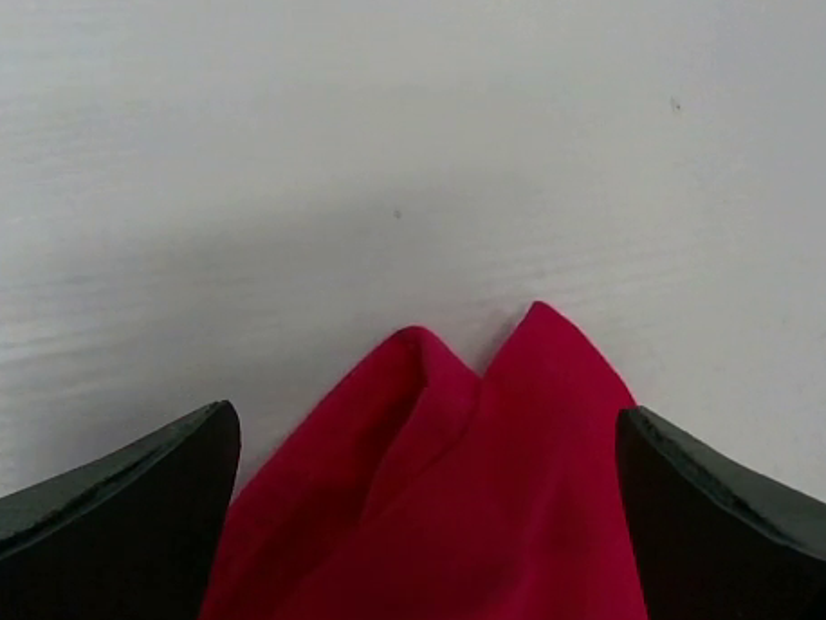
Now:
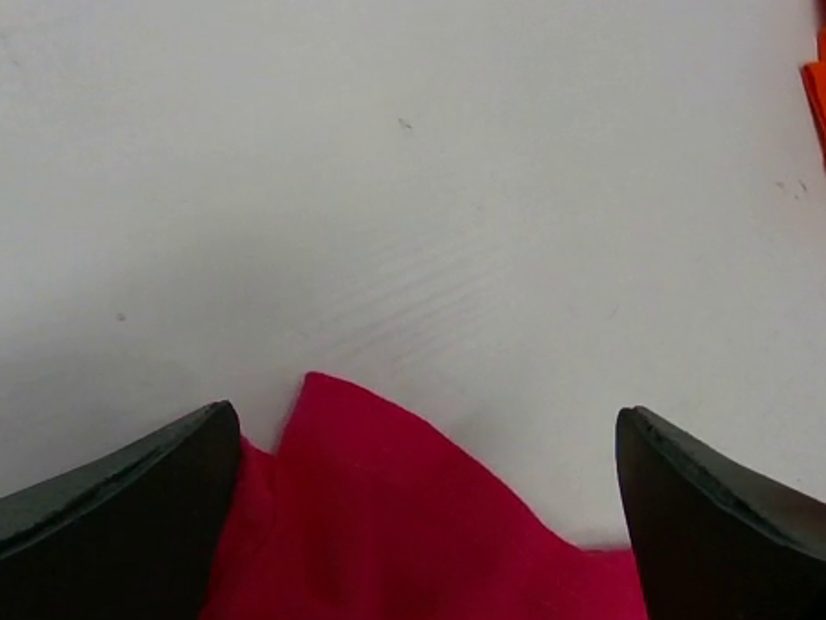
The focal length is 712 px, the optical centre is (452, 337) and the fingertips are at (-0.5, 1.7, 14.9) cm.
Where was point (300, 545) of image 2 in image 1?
[489, 459]
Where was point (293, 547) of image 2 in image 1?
[482, 459]
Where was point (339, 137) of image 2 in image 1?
[611, 104]
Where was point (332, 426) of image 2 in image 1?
[540, 360]
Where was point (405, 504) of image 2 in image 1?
[588, 451]
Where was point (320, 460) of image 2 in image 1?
[521, 387]
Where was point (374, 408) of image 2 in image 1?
[581, 355]
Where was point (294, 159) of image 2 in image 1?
[564, 115]
